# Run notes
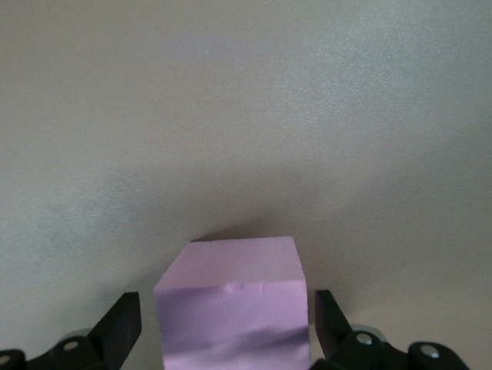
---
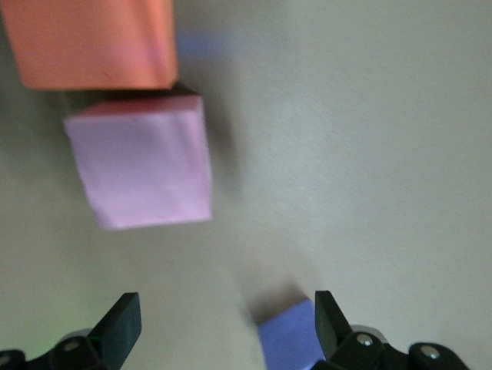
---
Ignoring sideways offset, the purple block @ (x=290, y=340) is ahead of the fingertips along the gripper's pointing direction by 82 mm.
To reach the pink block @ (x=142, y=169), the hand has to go left.
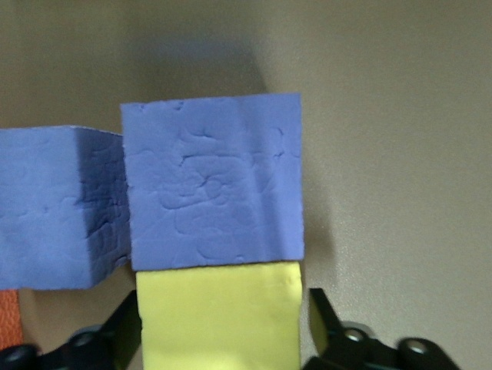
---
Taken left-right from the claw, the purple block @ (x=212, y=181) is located 2 mm to the left.
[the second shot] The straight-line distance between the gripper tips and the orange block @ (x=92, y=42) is 137 mm.
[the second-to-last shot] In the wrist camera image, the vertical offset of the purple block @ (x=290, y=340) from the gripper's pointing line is 84 mm down.
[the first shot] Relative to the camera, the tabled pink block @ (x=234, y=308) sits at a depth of 115 mm.
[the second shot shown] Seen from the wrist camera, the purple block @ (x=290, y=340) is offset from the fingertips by 48 mm to the right.
